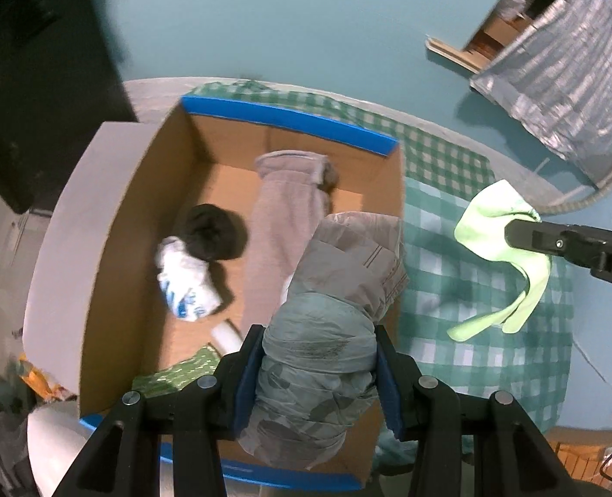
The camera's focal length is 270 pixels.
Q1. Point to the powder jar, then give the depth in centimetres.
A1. Powder jar not visible

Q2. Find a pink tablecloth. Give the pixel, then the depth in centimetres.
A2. Pink tablecloth not found

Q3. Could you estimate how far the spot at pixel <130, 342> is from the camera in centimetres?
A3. 21.0 cm

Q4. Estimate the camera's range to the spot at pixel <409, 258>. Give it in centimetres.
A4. 31.8 cm

